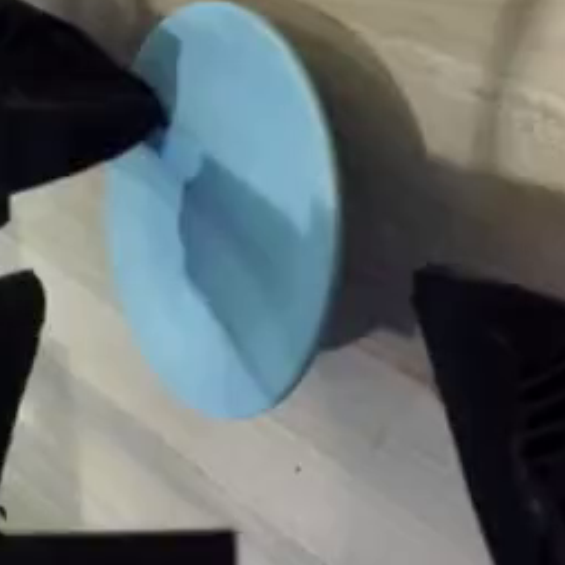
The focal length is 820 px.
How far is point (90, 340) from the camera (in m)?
0.331
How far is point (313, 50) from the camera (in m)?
0.219
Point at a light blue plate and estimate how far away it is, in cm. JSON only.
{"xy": [224, 195], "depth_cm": 22.6}
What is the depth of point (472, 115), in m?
0.197
